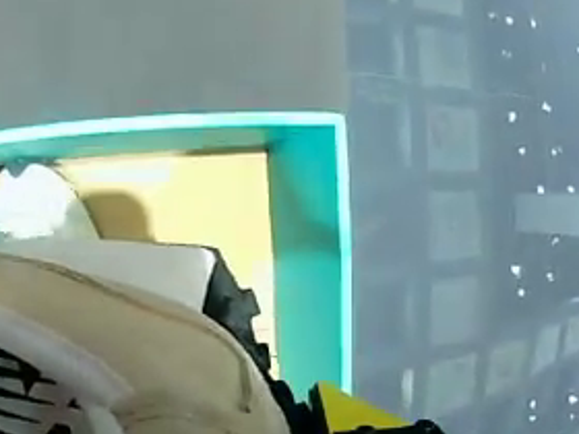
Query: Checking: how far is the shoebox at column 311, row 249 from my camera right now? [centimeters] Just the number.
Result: 34.3
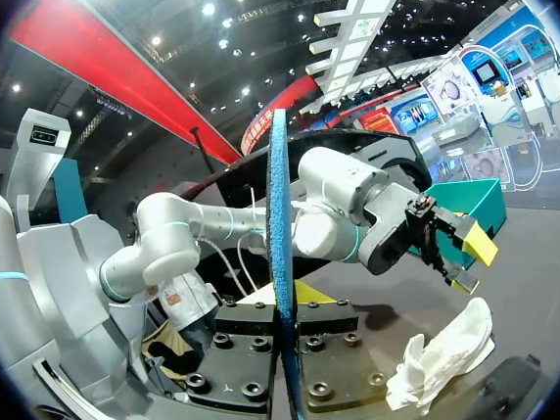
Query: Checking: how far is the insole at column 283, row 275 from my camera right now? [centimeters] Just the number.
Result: 8.8
